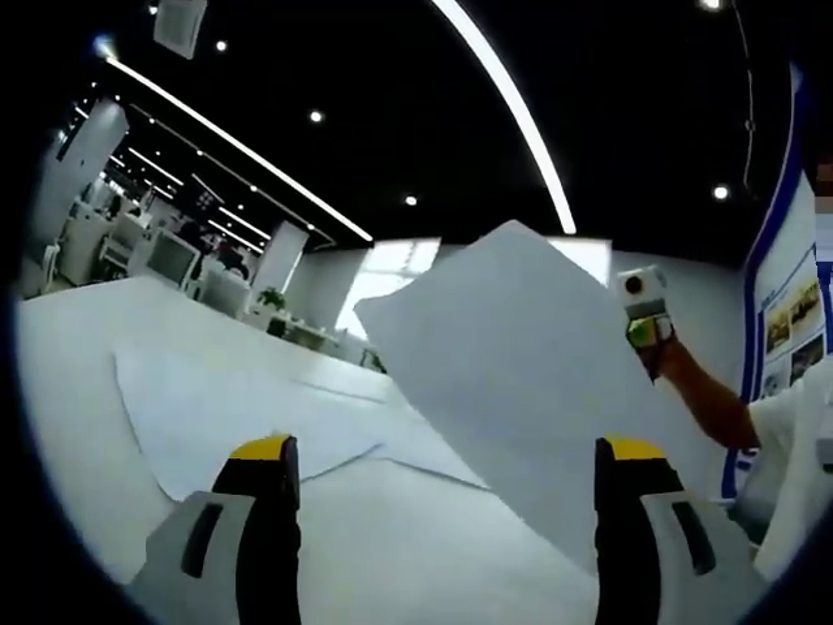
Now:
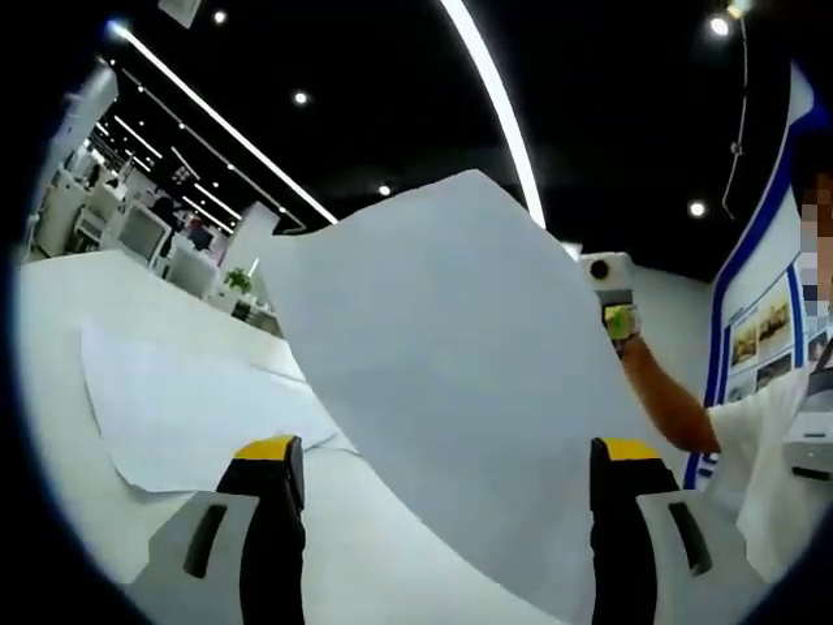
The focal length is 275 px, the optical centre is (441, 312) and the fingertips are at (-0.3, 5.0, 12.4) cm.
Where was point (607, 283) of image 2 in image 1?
[640, 296]
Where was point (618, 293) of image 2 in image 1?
[651, 304]
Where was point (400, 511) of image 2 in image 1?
[442, 509]
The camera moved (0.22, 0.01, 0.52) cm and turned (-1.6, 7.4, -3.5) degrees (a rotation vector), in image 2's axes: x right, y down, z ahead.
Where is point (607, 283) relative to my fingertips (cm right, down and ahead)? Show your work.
In image 1: (640, 296)
Lens distortion: too large to triangulate
Depth by eye ≈ 26.9 cm
Right of the camera ≈ 18.8 cm
Down from the camera ≈ -3.3 cm
From the fingertips = (right, down, depth) − fingertips = (18.8, -3.3, 26.9) − (-0.3, 5.0, 12.4) = (19.1, -8.3, 14.5) cm
Between the fingers? no
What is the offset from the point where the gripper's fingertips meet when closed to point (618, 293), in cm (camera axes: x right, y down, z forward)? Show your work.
In image 1: (651, 304)
Lens distortion: too large to triangulate
Depth by eye ≈ 26.6 cm
Right of the camera ≈ 20.3 cm
Down from the camera ≈ -2.2 cm
From the fingertips = (right, down, depth) − fingertips = (20.3, -2.2, 26.6) − (-0.3, 5.0, 12.4) = (20.6, -7.2, 14.2) cm
Between the fingers? no
